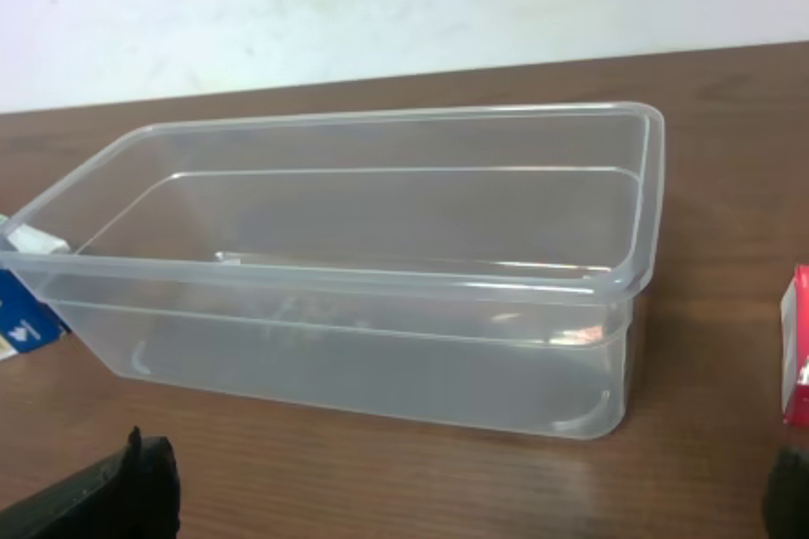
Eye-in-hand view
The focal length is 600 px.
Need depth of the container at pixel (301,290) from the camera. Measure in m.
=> 0.219 m
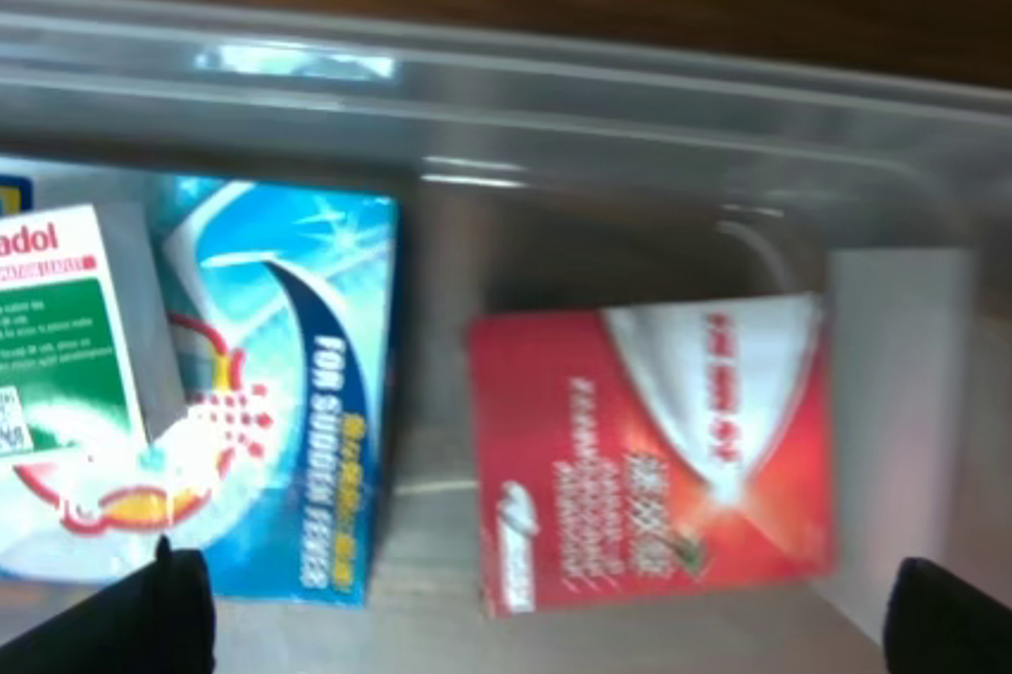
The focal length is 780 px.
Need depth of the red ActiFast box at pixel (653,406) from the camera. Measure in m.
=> 0.181 m
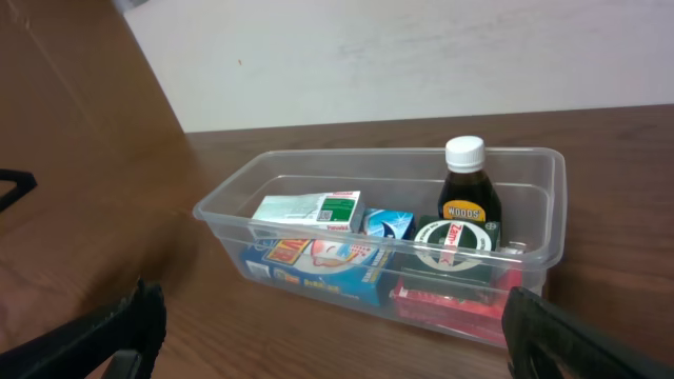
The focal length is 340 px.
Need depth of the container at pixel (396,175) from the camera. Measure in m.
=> 0.350 m
